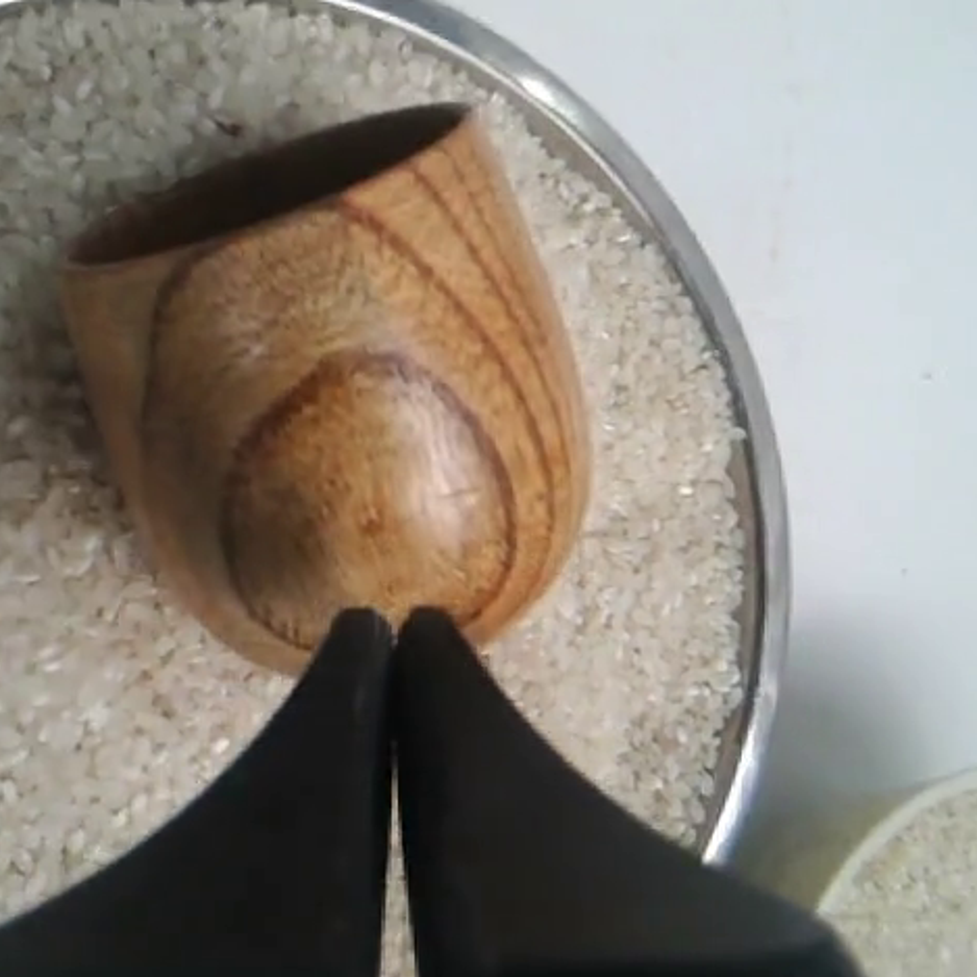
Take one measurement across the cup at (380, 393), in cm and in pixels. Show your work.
Physical size ≈ 6.9 cm
Endpoints: (116, 477), (565, 335)
Size in pixels = √((565 - 116)² + (477 - 335)²) = 471 px
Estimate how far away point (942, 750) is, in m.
0.289
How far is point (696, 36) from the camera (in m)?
0.265
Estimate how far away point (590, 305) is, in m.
0.218
